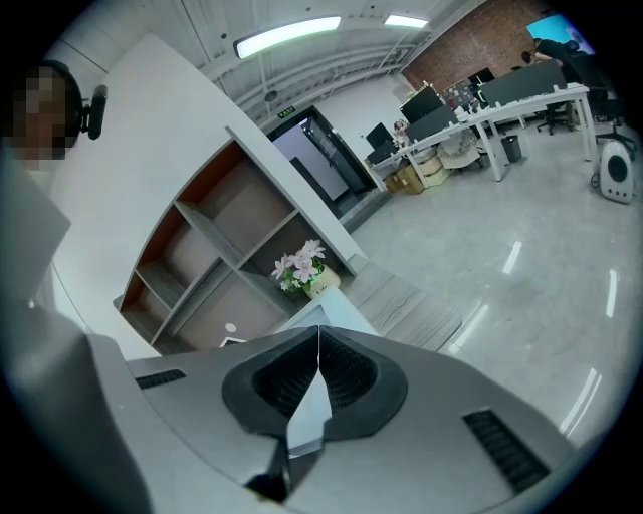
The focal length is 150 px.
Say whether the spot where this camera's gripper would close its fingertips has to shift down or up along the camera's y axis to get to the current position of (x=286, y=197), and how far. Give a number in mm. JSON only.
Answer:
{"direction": "up", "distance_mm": 209}

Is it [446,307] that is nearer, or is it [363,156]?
[446,307]

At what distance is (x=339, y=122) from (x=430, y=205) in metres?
2.654

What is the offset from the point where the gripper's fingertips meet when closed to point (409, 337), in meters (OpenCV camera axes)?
(0.159, 0.093, 0.116)

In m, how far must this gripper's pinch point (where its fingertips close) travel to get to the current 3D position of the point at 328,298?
0.286

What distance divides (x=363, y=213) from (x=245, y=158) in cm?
284.7

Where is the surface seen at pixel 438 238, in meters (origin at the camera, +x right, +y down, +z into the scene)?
(1.199, -0.162, 1.332)

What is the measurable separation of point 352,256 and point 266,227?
34.3cm

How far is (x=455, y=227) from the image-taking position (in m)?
1.236

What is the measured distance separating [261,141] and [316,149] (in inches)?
142.97

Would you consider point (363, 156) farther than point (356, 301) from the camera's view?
Yes

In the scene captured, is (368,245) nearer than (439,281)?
No

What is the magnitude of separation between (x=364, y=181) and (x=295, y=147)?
1856 millimetres

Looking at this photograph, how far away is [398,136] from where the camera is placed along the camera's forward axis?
79.81 inches

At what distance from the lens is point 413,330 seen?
228 mm

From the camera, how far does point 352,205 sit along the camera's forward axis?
3.472 metres

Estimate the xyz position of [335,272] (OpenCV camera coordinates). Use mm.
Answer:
(50, 69, 567)

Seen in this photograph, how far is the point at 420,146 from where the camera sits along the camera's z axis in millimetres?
1704

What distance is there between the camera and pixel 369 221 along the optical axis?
2.869 metres

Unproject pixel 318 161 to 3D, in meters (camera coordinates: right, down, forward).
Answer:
(-0.071, -2.308, 3.412)

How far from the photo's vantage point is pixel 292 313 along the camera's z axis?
1.627 ft

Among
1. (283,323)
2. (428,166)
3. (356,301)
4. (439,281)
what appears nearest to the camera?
(356,301)

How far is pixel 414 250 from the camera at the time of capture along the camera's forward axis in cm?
148.7

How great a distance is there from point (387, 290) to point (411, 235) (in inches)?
65.38

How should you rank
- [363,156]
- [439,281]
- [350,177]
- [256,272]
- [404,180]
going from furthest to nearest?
1. [350,177]
2. [363,156]
3. [404,180]
4. [439,281]
5. [256,272]

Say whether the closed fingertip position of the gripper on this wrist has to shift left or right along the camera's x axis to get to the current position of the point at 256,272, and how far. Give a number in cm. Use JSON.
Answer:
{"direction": "left", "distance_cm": 21.7}

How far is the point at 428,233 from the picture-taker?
1.489 meters
